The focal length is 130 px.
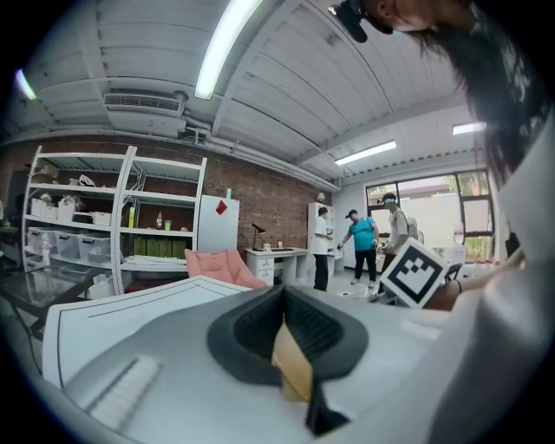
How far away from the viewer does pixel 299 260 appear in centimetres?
283.1

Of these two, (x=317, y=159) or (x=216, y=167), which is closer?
(x=216, y=167)

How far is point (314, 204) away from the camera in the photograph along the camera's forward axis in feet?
11.423

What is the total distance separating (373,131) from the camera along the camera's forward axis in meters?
1.635

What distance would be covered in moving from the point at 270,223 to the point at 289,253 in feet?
2.784

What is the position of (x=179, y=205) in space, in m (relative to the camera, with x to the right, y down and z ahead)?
(-1.651, -0.271, 1.806)

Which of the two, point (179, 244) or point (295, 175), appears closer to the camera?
point (179, 244)

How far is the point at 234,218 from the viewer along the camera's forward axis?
1.792 meters

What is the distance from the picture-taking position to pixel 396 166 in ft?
9.034

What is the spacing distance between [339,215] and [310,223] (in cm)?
146.7

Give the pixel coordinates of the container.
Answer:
(291, 364)

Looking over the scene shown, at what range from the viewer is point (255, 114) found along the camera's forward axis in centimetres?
173.5

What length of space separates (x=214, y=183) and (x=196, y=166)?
0.774m

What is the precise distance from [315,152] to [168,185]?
292.4 centimetres

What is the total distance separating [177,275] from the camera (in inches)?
66.27

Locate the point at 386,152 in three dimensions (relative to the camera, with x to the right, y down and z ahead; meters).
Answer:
(2.515, -1.681, 2.386)

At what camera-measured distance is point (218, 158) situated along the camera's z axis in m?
2.259
